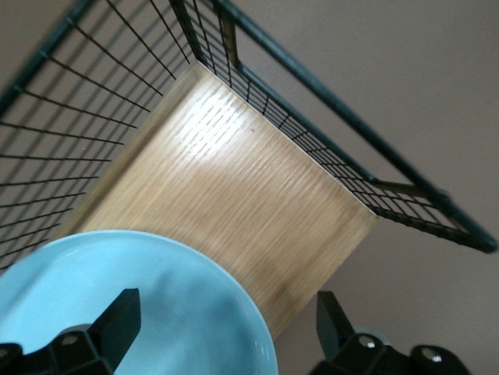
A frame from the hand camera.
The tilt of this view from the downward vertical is 4°.
